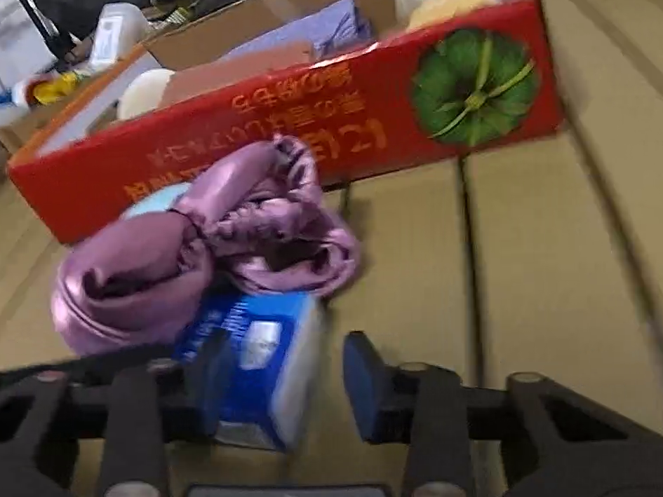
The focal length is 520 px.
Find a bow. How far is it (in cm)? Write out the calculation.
Location: (175, 268)
Edges: (62, 337), (324, 202)
Size in pixels = sqrt((324 - 62)**2 + (337 - 202)**2) = 295 px
Actual size ~ 11.0 cm
Distance = focal length * actual size / size in pixels = 520 * 11.0 / 295 = 19.4 cm
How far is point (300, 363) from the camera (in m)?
0.159
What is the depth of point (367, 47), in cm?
21.1
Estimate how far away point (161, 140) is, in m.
0.263
